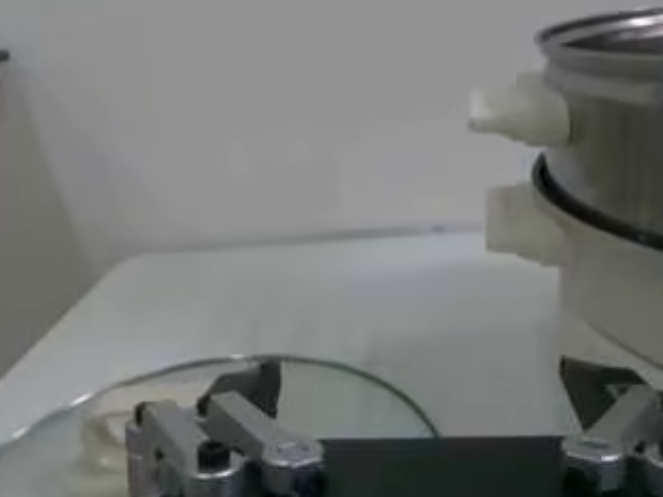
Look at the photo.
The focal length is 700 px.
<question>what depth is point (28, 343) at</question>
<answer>0.882 metres</answer>
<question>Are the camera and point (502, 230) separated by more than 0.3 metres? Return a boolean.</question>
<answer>true</answer>
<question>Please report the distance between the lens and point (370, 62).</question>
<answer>0.688 metres</answer>
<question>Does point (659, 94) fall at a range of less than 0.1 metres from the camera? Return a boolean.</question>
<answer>false</answer>
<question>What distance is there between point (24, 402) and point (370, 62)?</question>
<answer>0.426 metres</answer>
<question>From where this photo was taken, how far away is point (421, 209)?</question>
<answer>0.737 metres</answer>
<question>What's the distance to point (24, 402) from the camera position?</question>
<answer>0.536 metres</answer>
